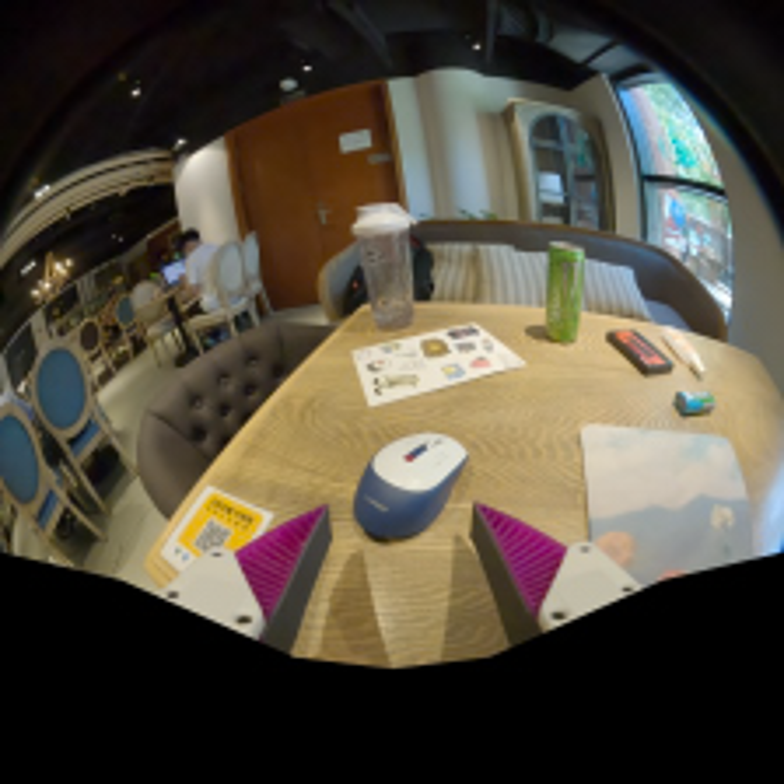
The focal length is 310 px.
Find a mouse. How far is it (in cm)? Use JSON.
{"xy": [404, 488], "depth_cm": 21.9}
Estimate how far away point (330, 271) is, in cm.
125.3
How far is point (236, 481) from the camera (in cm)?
28.6
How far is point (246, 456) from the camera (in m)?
0.316
